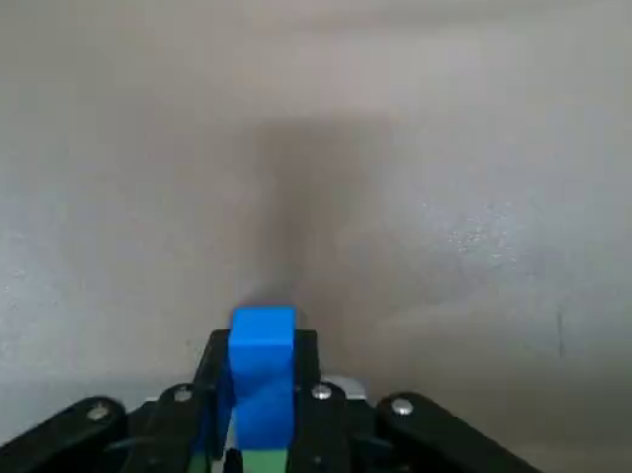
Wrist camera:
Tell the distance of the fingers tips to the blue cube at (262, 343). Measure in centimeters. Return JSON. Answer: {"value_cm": 2.5}
